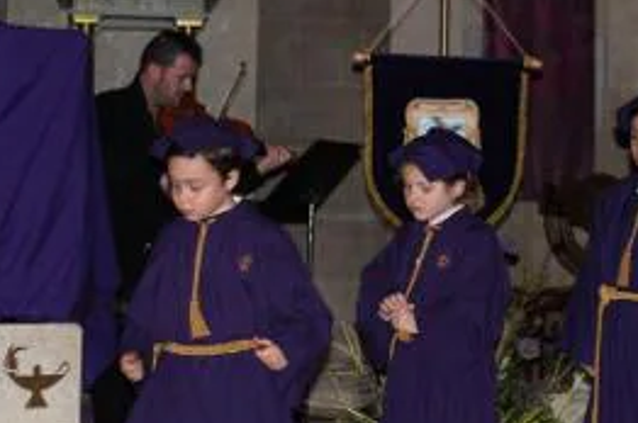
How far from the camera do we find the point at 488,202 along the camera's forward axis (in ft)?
31.7

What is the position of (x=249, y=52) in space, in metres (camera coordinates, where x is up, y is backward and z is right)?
(1.05, -16.16, -0.46)

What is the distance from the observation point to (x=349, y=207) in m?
16.2

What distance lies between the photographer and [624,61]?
58.5 feet

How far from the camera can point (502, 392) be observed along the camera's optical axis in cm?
956

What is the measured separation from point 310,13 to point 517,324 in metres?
6.35

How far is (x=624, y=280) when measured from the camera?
804 cm

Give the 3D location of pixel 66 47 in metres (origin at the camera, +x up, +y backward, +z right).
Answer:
(0.45, -6.71, -0.69)

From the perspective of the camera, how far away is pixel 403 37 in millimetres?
17160

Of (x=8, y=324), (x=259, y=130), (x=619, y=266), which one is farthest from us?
(x=259, y=130)

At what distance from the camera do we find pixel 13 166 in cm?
667

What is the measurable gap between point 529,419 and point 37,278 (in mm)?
3039

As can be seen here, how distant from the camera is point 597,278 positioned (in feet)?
26.7

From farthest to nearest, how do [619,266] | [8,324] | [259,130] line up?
1. [259,130]
2. [619,266]
3. [8,324]

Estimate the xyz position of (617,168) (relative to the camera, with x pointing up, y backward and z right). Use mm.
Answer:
(308, -17747, 2149)

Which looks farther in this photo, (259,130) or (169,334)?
(259,130)

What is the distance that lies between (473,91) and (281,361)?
3.03 metres

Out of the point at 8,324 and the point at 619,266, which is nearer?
the point at 8,324

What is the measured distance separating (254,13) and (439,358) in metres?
8.62

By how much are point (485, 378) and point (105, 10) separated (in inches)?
307

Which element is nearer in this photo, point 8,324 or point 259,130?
point 8,324

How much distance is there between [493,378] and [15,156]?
6.34 ft

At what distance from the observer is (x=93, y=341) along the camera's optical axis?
277 inches
